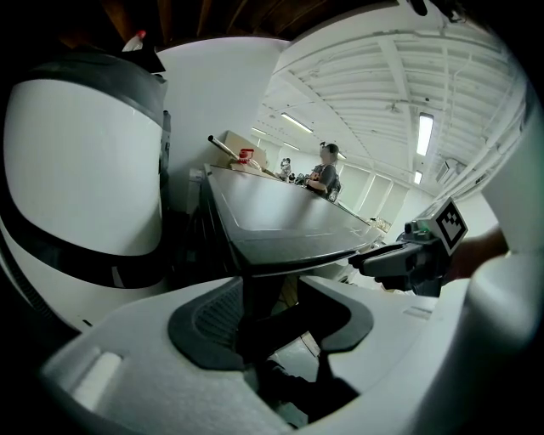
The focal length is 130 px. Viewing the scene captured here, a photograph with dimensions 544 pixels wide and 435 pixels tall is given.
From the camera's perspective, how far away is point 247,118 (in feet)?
4.172

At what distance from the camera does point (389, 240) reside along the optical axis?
4.027 m

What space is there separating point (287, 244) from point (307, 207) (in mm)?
220

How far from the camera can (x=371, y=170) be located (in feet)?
15.806

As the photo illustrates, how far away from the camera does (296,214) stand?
0.261 m

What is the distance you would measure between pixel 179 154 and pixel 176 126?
28.2 cm

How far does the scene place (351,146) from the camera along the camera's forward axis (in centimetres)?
394.0

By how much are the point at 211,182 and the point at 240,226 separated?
18.6 cm

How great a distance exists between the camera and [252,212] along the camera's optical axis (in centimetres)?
19.7

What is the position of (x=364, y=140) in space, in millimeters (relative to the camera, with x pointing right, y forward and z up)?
(2784, 3041, 2221)

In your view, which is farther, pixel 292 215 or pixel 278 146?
pixel 278 146

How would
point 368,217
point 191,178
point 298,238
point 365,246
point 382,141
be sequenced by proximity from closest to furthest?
1. point 298,238
2. point 365,246
3. point 191,178
4. point 382,141
5. point 368,217

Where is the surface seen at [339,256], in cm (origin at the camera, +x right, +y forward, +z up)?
(10.0, 17.0, -6.2)

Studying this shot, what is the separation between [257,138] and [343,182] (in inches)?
181.65

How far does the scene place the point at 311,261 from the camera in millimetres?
143

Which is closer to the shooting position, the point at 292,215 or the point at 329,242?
the point at 329,242

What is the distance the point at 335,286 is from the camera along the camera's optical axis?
70mm
